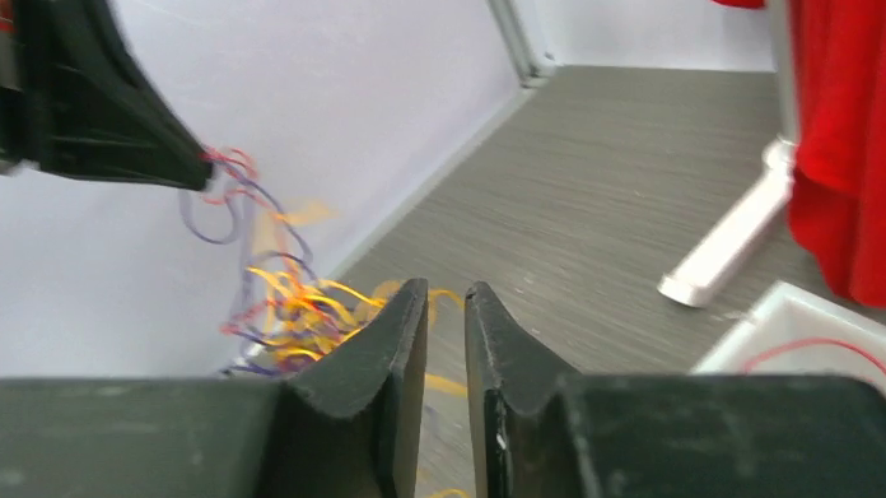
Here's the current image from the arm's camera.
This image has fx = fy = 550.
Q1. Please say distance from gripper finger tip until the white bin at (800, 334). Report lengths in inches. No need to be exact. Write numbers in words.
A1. eleven inches

